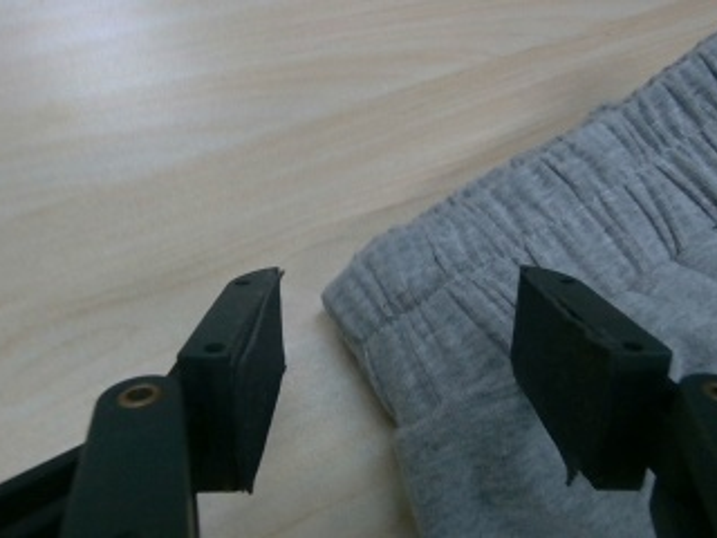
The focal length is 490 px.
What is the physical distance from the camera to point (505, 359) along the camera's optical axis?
0.109 m

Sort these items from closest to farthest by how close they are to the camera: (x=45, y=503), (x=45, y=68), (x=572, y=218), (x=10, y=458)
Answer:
(x=45, y=503), (x=10, y=458), (x=572, y=218), (x=45, y=68)

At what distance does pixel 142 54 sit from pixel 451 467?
171 mm

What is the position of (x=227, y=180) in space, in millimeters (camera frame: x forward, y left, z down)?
(159, 43, -29)

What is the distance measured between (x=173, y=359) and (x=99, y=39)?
125 mm

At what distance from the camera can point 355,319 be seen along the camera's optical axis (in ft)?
0.414

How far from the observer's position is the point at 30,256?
0.142m

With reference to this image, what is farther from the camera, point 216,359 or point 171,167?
point 171,167

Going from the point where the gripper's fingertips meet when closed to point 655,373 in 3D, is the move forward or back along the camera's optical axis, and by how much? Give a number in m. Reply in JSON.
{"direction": "back", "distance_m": 0.047}

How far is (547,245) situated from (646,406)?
79mm

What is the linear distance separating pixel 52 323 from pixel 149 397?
0.088 meters

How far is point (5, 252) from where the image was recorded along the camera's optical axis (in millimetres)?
141

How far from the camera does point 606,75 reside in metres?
0.198

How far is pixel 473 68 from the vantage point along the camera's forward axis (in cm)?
19.1

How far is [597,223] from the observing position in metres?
0.147

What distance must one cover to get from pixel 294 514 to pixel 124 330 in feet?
0.224

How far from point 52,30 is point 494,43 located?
0.552 feet

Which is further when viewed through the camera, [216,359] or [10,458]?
[10,458]

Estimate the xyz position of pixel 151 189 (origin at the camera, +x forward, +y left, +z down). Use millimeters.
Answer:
(155, 66, -25)

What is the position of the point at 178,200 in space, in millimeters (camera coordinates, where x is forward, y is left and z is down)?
(154, 57, -22)

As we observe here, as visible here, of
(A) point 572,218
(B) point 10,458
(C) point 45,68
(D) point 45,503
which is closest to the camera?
(D) point 45,503

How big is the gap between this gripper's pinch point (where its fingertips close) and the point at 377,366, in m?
0.020

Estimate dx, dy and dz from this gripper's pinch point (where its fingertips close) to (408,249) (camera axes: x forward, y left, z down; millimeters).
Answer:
(17, -3, -13)

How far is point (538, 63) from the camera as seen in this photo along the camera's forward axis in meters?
0.197

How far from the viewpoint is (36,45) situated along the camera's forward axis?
0.172 m

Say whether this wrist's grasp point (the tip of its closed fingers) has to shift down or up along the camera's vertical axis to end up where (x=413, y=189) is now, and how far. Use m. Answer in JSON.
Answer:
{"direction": "up", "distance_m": 0.035}

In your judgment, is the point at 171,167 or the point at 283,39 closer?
the point at 171,167
